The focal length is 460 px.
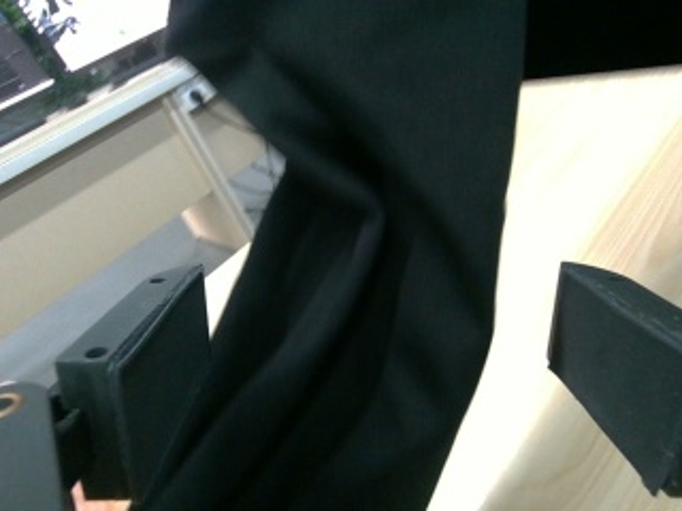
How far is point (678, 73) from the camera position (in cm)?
43.6

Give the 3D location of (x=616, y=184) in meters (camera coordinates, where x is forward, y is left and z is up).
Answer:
(0.338, -0.204, 0.053)

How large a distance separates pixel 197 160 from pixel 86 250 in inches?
18.37

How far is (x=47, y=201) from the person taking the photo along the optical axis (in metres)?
1.350

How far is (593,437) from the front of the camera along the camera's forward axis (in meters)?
0.204

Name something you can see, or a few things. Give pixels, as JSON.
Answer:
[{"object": "garment strip", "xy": [371, 267]}]

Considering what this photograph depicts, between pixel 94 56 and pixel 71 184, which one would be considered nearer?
pixel 71 184

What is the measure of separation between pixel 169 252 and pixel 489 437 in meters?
2.156

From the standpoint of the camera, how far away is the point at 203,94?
158.6 cm

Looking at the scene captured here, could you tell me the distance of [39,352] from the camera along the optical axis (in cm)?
191.9

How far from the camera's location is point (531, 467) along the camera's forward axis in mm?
204

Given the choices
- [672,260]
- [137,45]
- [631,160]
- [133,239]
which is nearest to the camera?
[672,260]

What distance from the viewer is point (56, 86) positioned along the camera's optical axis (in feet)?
5.446

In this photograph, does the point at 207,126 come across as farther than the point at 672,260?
Yes

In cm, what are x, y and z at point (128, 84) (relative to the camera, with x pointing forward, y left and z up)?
(152.8, 70.3, 56.9)

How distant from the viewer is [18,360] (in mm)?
1922

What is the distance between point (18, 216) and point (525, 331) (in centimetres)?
146.9

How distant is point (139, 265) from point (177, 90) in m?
0.940
